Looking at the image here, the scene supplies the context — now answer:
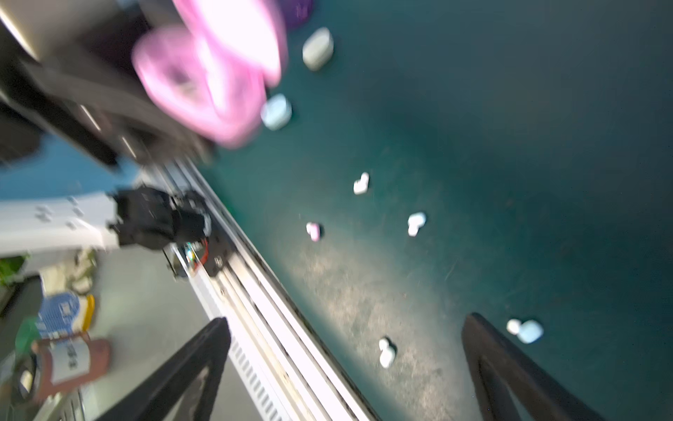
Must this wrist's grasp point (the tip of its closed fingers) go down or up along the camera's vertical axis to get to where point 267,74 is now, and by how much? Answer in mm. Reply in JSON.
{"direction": "up", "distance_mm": 105}

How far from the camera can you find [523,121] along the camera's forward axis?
299 mm

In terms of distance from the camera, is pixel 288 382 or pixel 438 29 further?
pixel 438 29

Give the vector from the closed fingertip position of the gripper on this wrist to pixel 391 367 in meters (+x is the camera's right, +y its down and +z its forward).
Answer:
(0.064, 0.150, 0.203)

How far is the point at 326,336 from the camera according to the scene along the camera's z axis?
340 millimetres

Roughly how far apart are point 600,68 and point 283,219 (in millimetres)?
465

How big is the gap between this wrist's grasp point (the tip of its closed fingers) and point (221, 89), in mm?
109

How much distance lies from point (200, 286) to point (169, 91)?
0.46 metres

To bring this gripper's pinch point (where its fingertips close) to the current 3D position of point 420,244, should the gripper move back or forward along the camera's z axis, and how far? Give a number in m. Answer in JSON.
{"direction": "forward", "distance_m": 0.222}

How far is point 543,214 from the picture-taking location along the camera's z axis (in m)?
0.27

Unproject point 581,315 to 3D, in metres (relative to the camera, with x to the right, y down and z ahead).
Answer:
(0.248, 0.113, 0.239)

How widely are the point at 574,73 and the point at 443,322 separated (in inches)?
12.83

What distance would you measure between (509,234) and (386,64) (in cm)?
30.4

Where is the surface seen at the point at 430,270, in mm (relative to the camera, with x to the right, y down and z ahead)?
(121, 88, 304)

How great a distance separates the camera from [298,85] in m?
0.47

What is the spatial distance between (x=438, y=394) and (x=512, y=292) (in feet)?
0.45

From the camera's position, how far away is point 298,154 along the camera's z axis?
0.44m

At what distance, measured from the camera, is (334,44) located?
462 mm

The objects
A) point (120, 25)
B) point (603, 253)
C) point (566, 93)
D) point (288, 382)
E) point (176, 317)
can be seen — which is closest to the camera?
point (120, 25)

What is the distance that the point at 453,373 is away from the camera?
0.889 ft

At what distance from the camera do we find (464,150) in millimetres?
320

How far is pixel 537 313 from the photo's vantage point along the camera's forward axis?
9.96 inches

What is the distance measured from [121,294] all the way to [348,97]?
66.9 centimetres

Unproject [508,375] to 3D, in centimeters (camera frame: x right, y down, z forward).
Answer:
(5.1, 4.9, 7.0)

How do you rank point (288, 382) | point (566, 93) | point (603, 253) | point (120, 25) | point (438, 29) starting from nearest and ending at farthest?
point (120, 25) < point (603, 253) < point (566, 93) < point (288, 382) < point (438, 29)

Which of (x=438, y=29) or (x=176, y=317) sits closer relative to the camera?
(x=438, y=29)
